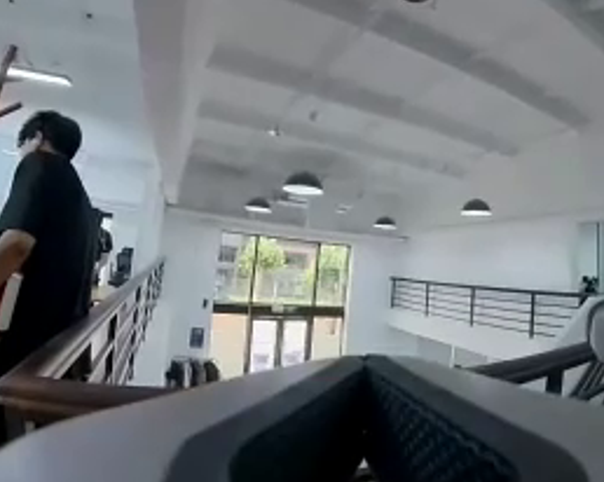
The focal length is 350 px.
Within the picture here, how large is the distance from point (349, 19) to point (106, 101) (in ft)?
11.063

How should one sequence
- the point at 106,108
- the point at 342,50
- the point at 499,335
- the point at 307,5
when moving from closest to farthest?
the point at 307,5, the point at 342,50, the point at 106,108, the point at 499,335

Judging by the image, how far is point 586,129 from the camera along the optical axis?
161.79 inches

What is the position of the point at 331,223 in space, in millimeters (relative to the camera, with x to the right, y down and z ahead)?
(596, -358, 7291)

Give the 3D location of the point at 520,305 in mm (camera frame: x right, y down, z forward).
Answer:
(3664, 1207, 5324)

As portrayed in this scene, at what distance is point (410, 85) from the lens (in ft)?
13.391

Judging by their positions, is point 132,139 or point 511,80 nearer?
point 511,80

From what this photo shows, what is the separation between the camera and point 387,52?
346.5 cm

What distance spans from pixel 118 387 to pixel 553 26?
3.991m

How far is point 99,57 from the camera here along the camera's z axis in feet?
12.842

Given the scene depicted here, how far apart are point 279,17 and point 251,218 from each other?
4.355 meters

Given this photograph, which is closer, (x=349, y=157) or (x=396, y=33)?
(x=396, y=33)

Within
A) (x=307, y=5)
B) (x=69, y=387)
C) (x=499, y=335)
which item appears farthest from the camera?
(x=499, y=335)

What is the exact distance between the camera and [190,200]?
6.766 m

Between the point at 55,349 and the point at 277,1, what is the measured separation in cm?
326.0

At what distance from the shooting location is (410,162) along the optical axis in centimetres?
593.4

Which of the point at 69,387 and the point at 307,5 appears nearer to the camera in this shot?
the point at 69,387

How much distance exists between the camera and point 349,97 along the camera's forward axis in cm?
438.4

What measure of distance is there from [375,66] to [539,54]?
6.261 ft

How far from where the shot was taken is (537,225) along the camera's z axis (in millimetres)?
5164

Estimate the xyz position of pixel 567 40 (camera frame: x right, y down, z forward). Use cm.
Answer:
(264.3, -197.2, 256.1)

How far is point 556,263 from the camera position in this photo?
488.9 centimetres

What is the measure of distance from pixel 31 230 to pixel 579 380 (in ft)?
15.784
